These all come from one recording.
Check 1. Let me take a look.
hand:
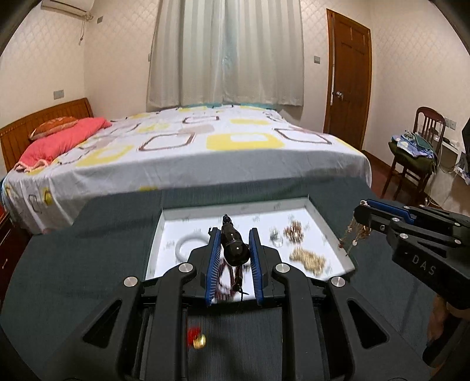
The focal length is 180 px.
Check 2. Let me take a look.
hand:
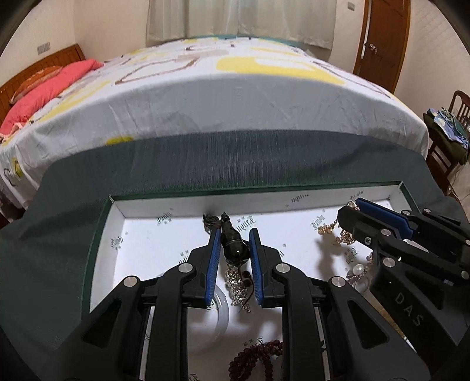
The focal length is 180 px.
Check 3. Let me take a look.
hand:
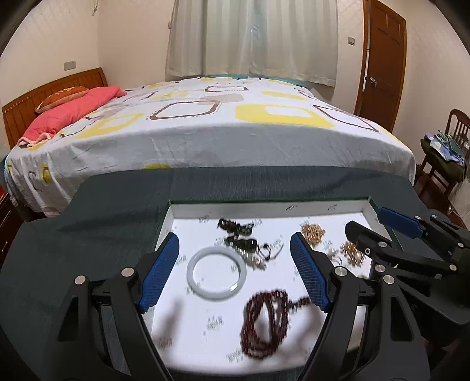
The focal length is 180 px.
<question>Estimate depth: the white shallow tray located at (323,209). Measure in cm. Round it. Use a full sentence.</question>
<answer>The depth of the white shallow tray located at (323,209) is 26 centimeters.</answer>
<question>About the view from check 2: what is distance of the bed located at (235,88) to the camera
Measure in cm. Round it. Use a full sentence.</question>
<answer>The bed located at (235,88) lies at roughly 26 centimeters from the camera.</answer>
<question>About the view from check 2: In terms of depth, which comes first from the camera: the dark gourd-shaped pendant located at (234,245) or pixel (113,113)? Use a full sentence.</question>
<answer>Measured from the camera, the closer of the dark gourd-shaped pendant located at (234,245) and pixel (113,113) is the dark gourd-shaped pendant located at (234,245).</answer>
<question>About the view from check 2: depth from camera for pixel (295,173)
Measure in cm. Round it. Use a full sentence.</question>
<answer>The camera's distance to pixel (295,173) comes out to 22 centimeters.</answer>
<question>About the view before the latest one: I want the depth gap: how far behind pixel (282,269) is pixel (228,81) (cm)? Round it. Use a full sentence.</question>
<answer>Depth-wise, pixel (228,81) exceeds pixel (282,269) by 18 centimeters.</answer>
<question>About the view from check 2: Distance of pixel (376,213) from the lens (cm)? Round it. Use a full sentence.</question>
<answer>Looking through the camera, pixel (376,213) is about 10 centimeters away.</answer>
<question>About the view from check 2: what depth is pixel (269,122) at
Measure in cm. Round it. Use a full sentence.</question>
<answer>The distance between the lens and pixel (269,122) is 29 centimeters.</answer>
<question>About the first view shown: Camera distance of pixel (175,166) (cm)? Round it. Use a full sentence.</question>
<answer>Looking through the camera, pixel (175,166) is about 52 centimeters away.</answer>
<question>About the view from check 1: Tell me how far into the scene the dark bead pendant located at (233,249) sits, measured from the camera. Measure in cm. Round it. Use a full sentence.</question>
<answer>The dark bead pendant located at (233,249) appears at a camera distance of 11 centimeters.</answer>
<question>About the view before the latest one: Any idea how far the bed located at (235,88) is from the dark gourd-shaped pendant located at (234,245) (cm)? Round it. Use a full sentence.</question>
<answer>The distance separating the bed located at (235,88) and the dark gourd-shaped pendant located at (234,245) is roughly 25 centimeters.</answer>
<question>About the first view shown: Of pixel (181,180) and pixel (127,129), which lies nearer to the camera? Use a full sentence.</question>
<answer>Comparing pixel (181,180) with pixel (127,129), the nearer to the camera is pixel (181,180).</answer>
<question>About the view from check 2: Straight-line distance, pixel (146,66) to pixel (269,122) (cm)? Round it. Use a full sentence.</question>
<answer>A straight line from pixel (146,66) to pixel (269,122) would be 46 centimeters long.</answer>
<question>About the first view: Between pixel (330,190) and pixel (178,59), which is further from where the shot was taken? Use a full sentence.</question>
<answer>Comparing pixel (178,59) with pixel (330,190), the object at greater depth is pixel (178,59).</answer>
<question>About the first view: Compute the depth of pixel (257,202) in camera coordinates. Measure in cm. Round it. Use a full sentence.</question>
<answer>Looking through the camera, pixel (257,202) is about 38 centimeters away.</answer>
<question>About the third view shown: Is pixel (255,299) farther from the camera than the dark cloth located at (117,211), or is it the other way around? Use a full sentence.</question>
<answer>Comparing the dark cloth located at (117,211) and pixel (255,299), the more distant object is the dark cloth located at (117,211).</answer>
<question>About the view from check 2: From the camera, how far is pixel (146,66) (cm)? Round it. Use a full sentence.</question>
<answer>From the lens, pixel (146,66) is about 43 centimeters away.</answer>
